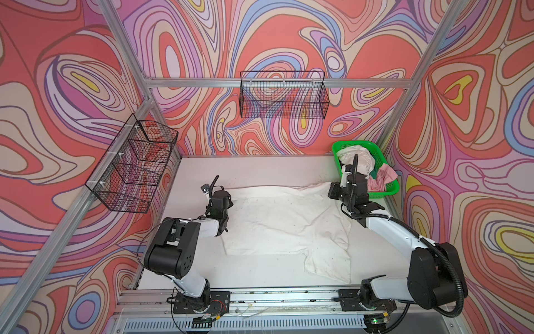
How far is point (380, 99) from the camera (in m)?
1.016
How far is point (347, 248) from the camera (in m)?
0.852
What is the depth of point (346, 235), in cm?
91.0
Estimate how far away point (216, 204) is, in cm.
74.9
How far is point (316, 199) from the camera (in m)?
1.040
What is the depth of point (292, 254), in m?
0.857
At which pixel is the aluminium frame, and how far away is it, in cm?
(408, 84), 93.7 cm
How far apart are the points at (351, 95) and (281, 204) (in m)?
0.642
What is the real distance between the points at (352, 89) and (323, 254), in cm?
78.1
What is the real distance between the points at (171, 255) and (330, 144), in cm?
100.0
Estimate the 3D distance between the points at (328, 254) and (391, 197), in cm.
52.9
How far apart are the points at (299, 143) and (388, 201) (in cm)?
57.5
